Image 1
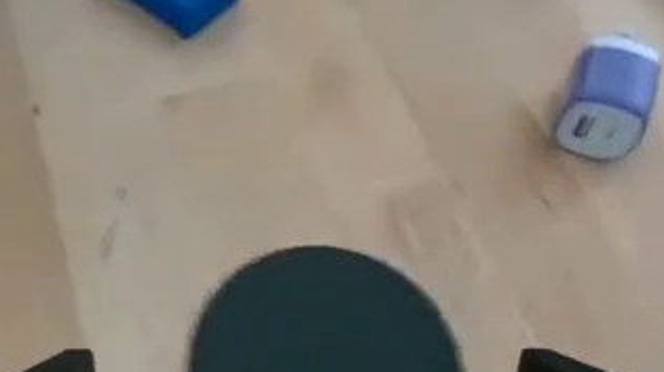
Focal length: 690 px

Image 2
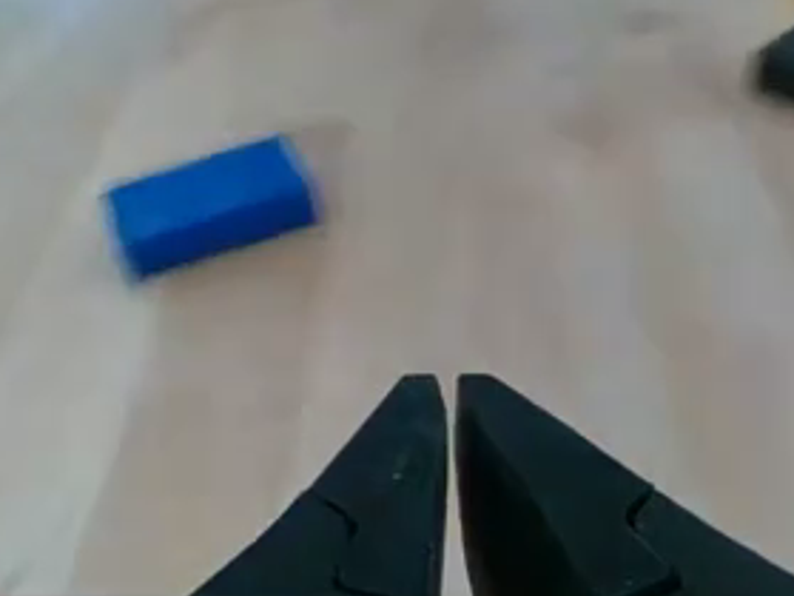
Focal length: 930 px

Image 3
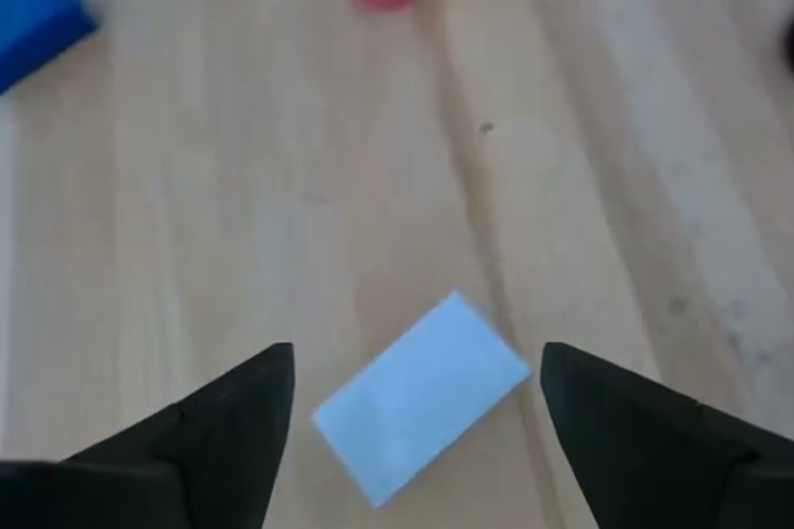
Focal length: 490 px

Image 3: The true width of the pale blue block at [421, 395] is 3.4 centimetres.
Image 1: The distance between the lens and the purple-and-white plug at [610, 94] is 24.2 centimetres.
